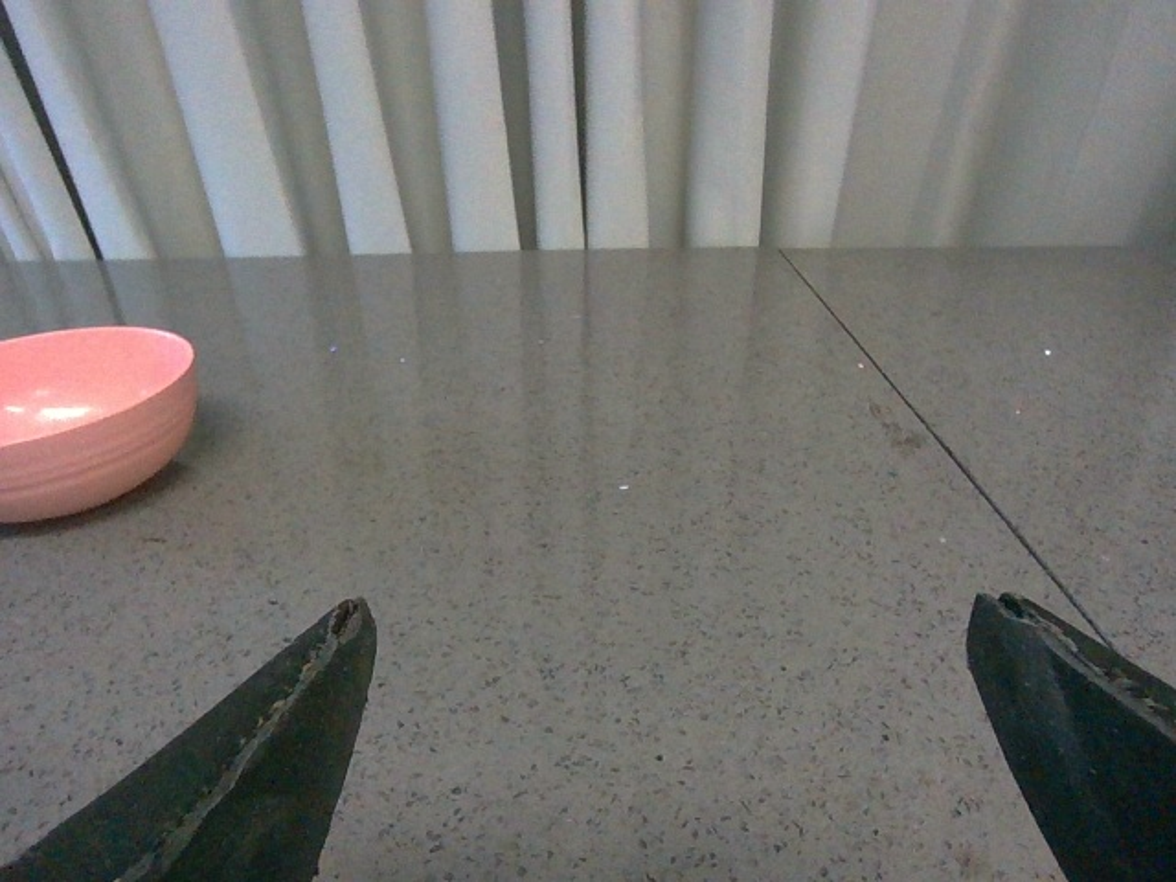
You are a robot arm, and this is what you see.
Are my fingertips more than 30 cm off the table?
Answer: No
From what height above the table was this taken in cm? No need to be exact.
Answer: Around 20 cm
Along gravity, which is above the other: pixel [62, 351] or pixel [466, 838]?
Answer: Pixel [62, 351]
